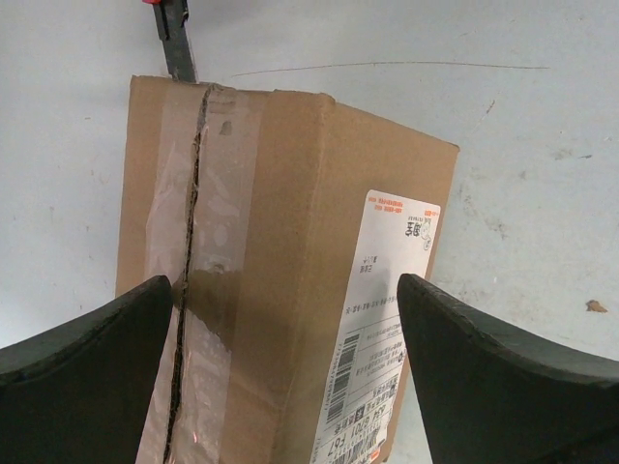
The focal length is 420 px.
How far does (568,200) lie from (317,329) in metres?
0.130

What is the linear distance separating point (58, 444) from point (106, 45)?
14.88 inches

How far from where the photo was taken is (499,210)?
20.2cm

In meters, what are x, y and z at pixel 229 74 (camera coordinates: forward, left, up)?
(0.286, 0.056, 0.109)

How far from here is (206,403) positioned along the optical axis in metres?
0.147

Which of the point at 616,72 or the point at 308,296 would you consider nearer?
the point at 308,296

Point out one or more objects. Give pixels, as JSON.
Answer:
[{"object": "express box", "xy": [294, 193]}]

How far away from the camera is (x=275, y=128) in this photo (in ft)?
0.405

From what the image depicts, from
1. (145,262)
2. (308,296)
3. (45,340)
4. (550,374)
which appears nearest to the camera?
(550,374)

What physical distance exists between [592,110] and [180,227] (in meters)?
0.177

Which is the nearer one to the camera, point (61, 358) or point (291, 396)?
point (61, 358)

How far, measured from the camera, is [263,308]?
13.1 centimetres

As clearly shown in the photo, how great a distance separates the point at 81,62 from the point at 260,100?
1.146ft

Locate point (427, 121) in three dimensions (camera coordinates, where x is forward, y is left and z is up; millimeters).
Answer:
(217, -60, 57)

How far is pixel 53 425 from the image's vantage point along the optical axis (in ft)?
0.237

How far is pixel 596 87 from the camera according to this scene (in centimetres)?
18.0

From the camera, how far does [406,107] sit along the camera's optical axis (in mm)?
223

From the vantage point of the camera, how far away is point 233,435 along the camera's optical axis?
0.141 m
